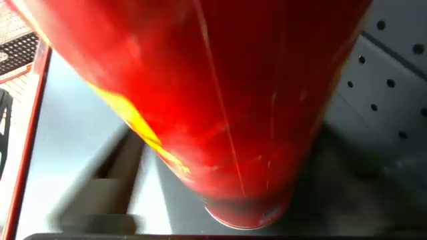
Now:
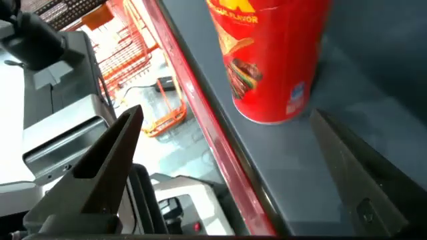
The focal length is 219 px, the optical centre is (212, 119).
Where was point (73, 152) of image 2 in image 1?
out of view
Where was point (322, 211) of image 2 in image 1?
out of view
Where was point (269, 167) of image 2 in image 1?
out of view
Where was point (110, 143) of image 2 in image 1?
on the gripper
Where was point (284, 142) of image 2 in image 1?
out of view
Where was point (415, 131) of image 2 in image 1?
out of view
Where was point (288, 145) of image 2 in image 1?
out of view
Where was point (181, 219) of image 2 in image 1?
out of view
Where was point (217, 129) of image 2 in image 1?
out of view
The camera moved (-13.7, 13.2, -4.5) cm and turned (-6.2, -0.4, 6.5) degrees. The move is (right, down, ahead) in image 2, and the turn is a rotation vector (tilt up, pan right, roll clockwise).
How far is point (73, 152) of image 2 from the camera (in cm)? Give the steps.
Match in image 1: out of view, so can't triangulate
Depth ≈ 35.4 cm
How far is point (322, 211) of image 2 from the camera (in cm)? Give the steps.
Match in image 1: out of view, so can't triangulate
Depth ≈ 15.7 cm
